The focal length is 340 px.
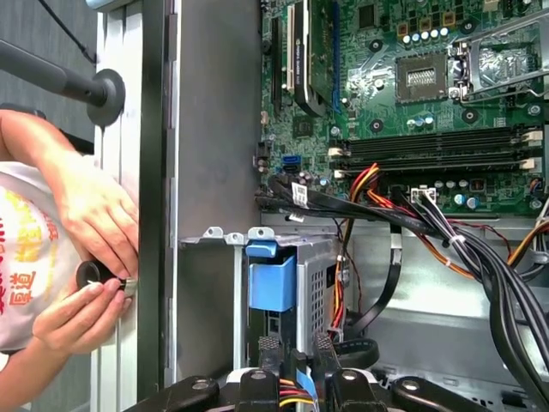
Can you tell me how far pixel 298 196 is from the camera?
0.264 m

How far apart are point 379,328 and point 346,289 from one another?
0.055m

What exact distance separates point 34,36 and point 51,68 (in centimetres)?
207.0

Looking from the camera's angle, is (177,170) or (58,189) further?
(58,189)

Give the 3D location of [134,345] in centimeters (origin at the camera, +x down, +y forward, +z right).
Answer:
(18.4, 45.9, -18.8)

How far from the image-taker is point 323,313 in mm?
241

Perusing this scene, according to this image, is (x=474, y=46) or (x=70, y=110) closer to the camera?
(x=474, y=46)

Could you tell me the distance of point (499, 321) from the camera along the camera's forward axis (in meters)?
0.182

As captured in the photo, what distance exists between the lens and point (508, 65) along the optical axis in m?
0.263

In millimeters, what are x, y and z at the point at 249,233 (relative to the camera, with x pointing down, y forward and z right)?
(14, 201, -14)

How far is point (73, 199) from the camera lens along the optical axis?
1.414ft

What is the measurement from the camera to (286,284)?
0.197m

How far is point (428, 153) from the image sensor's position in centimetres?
28.6

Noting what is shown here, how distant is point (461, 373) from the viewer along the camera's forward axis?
0.951 ft

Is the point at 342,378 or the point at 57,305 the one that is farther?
the point at 57,305

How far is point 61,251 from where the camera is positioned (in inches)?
24.35

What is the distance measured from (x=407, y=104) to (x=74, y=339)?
17.71 inches

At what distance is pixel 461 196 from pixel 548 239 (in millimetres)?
63

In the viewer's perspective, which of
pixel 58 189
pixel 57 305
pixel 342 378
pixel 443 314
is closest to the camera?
pixel 342 378

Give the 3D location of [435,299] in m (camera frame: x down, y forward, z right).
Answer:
(0.079, 0.300, 0.144)

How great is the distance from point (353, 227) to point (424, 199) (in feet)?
0.286

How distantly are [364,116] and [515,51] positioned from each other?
122 millimetres

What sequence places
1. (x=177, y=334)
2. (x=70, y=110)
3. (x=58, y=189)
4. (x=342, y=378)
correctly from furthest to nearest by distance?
(x=70, y=110) > (x=58, y=189) > (x=177, y=334) > (x=342, y=378)
